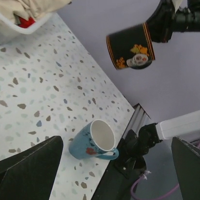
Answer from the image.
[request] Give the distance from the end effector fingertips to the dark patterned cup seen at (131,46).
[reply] The dark patterned cup seen at (131,46) is located 37.4 centimetres from the end effector's fingertips.
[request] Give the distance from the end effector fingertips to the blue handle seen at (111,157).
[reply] The blue handle seen at (111,157) is located 37.1 centimetres from the end effector's fingertips.
